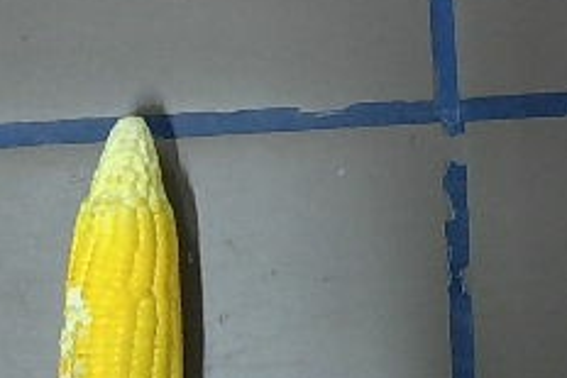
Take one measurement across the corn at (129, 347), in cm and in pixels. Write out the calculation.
True span ≈ 4.7 cm
Endpoints: (62, 346), (182, 349)
Span in pixels = √((182 − 62)² + (349 − 346)²) = 120 px
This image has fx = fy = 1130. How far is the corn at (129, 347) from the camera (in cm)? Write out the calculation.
Depth = focal length × true span / span in pixels = 1130 × 4.7 / 120 = 44.3 cm
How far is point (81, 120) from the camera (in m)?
0.473
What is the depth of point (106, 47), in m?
0.469
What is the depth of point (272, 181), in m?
0.477
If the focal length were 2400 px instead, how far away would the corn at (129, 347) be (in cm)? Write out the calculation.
Depth = focal length × true span / span in pixels = 2400 × 4.7 / 120 = 94.0 cm
